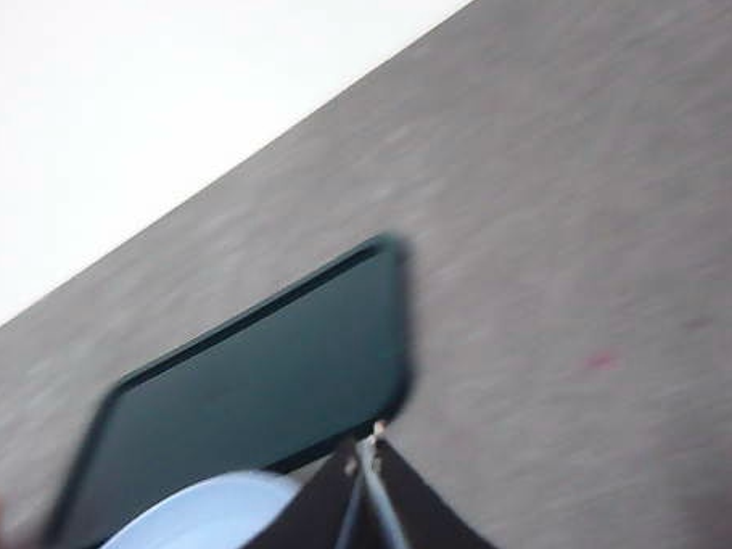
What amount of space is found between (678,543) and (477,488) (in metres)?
0.079

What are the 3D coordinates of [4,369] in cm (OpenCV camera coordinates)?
(-39.0, 10.3, 78.0)

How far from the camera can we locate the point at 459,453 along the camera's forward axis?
294mm

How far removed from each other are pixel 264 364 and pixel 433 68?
0.333m

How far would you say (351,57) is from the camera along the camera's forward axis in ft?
2.453

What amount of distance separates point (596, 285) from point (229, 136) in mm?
557

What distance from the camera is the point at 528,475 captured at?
26.5cm

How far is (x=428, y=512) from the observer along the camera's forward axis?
9.8 centimetres

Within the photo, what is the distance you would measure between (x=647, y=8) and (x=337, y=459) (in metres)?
0.454

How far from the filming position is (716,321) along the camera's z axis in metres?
0.265

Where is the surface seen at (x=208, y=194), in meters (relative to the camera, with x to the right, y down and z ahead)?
(-0.172, -0.087, 0.797)

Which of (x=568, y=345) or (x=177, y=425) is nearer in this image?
(x=568, y=345)

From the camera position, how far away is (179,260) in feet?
2.262

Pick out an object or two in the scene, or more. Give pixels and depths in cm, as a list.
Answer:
- tray (258, 385): 42.2 cm

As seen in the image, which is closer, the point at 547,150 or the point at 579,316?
the point at 579,316

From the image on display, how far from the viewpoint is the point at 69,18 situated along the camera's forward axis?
729 millimetres

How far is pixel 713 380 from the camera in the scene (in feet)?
0.811

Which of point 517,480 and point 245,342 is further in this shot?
point 245,342
